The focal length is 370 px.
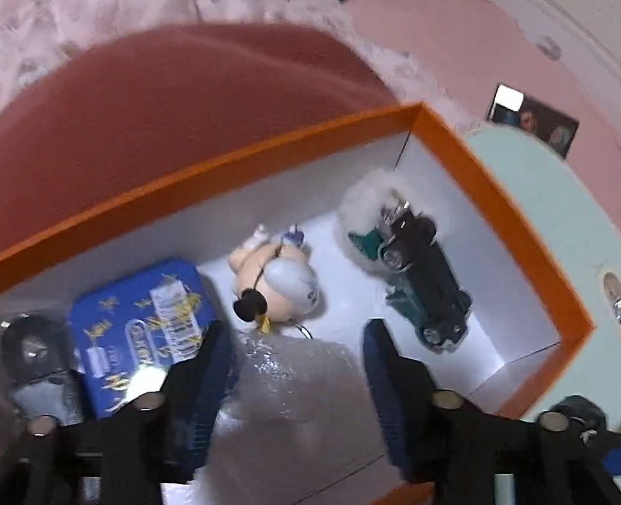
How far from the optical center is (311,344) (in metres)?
0.14

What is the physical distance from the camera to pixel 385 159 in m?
0.17

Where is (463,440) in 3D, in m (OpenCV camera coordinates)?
(0.031, 0.038, 0.063)

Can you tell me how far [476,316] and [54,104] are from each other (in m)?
0.26

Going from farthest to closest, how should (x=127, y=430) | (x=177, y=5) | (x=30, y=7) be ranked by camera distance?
1. (x=30, y=7)
2. (x=177, y=5)
3. (x=127, y=430)

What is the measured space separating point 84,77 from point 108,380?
0.17 metres

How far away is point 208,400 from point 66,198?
118 mm

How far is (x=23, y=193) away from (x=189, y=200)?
0.314ft

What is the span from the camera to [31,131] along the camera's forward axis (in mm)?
151

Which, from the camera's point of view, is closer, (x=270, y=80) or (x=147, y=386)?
(x=147, y=386)

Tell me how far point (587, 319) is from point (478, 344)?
66 mm

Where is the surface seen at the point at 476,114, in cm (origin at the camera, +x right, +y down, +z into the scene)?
(24.2, -19.5, 46.7)

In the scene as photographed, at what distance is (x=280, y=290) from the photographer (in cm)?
14.3

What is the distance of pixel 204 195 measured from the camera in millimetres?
134

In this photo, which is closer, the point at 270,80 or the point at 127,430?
the point at 127,430

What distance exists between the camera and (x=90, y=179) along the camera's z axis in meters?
0.14

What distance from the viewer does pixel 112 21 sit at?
272 mm

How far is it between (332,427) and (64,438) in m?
0.11

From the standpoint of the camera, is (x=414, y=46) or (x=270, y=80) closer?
(x=270, y=80)

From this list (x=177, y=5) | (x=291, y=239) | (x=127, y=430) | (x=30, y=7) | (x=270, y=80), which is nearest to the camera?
(x=127, y=430)

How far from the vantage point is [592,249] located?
0.20 metres

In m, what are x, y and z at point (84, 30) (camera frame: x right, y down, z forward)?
(-0.221, -0.216, 0.263)

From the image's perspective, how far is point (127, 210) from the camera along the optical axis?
0.12 meters
